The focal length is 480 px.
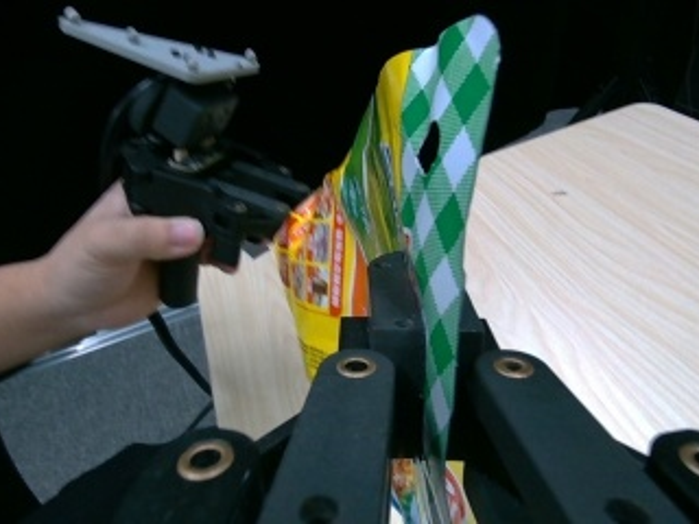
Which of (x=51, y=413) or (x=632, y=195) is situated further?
(x=51, y=413)

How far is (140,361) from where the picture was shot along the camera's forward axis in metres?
1.275

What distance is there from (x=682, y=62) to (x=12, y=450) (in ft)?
6.461

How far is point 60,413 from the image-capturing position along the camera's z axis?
1196 millimetres

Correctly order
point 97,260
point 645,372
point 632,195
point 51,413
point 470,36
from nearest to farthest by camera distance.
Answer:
point 470,36 → point 97,260 → point 645,372 → point 632,195 → point 51,413

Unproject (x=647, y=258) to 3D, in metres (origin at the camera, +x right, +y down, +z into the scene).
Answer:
(0.256, -0.003, 0.395)

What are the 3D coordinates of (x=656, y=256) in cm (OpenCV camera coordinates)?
(26.4, -0.5, 39.6)

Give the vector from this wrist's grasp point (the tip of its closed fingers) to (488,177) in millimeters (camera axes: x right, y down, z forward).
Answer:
(144, -101, 417)

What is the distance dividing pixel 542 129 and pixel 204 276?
54.66 inches

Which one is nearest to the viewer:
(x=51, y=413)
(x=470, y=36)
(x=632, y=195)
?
(x=470, y=36)

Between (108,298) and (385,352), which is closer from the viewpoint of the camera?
(385,352)

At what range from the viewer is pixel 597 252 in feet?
1.352

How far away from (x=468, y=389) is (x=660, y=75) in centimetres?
158.0

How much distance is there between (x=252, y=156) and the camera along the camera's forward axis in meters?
0.298

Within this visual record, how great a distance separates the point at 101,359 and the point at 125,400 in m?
0.184

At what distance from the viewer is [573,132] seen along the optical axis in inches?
22.36

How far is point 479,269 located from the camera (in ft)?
1.393

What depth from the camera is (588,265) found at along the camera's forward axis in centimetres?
40.2

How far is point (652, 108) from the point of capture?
578 millimetres

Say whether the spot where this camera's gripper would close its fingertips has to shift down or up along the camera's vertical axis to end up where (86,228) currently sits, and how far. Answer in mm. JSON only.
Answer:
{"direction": "up", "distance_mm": 25}

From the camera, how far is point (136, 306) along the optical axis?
0.310m

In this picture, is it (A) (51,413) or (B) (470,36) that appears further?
(A) (51,413)

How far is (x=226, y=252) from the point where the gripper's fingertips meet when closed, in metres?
0.177

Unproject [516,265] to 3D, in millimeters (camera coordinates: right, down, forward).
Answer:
(150, 3, 419)

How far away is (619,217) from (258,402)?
36.6 cm

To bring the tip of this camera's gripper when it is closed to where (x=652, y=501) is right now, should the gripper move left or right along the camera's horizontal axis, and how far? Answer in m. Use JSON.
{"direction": "right", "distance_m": 0.017}

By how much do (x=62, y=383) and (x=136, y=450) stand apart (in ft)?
3.268
